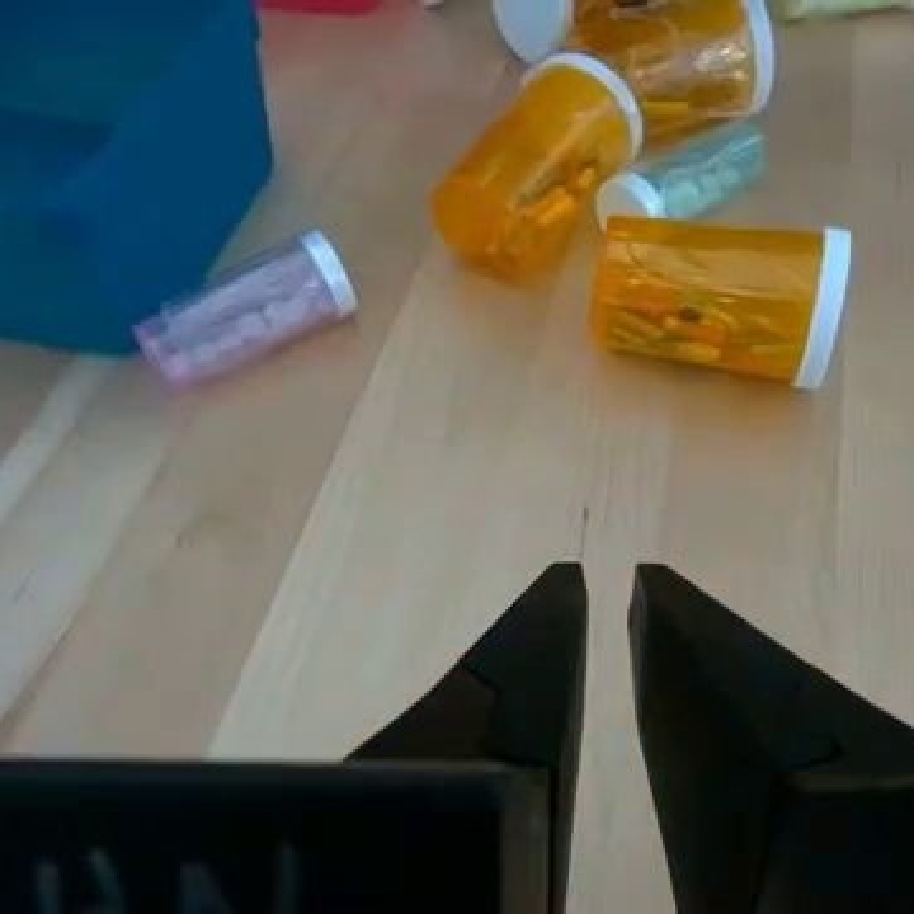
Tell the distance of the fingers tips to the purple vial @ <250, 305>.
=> I'd put it at 0.176 meters.
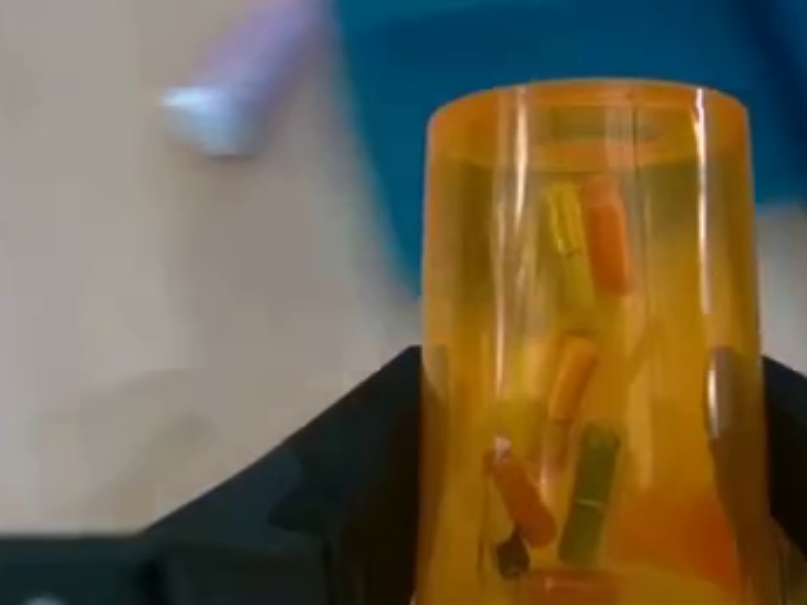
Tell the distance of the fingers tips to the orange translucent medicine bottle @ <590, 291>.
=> I'd put it at 0.035 meters.
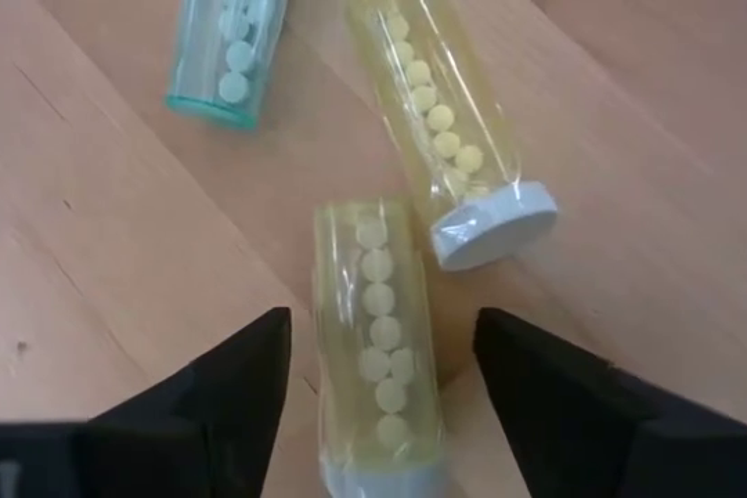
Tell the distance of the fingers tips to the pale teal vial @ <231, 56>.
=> I'd put it at 0.075 meters.
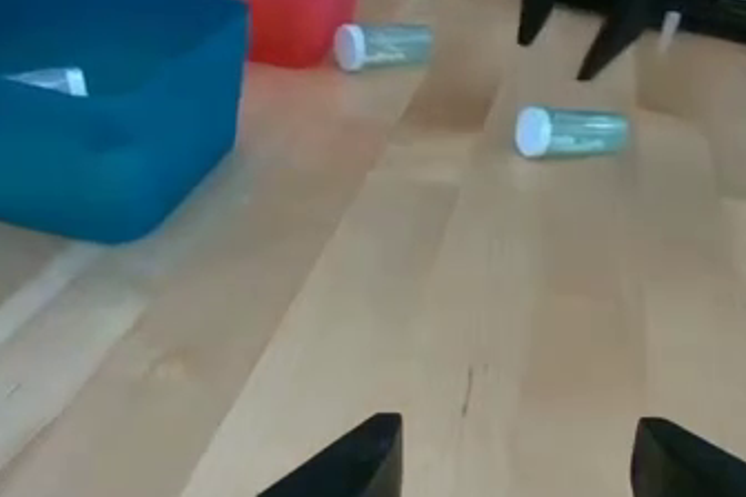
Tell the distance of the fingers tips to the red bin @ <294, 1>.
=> I'd put it at 0.391 meters.
